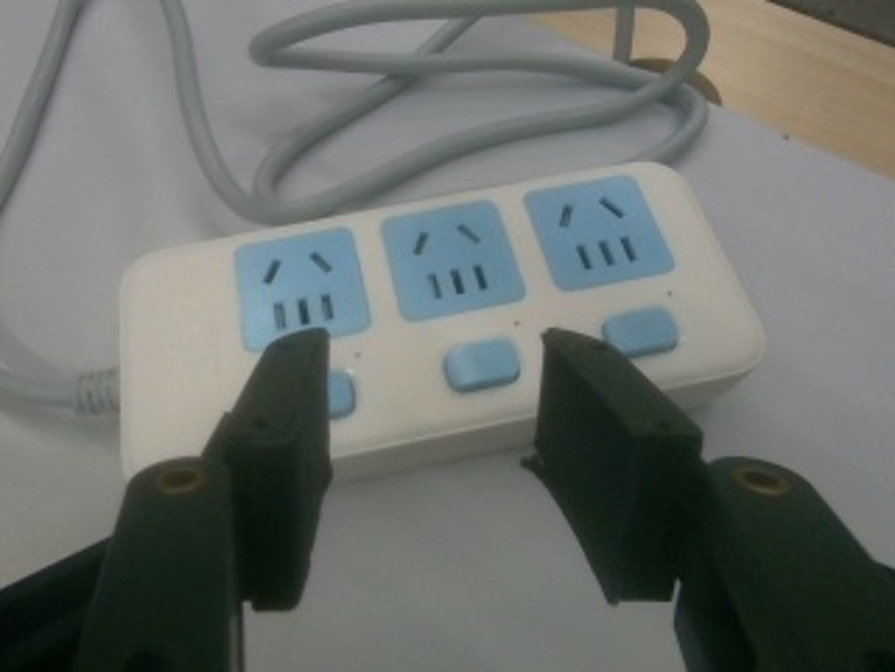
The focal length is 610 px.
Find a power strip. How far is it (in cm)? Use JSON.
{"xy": [434, 281], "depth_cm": 16.5}
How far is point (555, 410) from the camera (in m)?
0.093
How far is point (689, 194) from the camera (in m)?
0.176
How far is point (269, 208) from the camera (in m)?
0.190
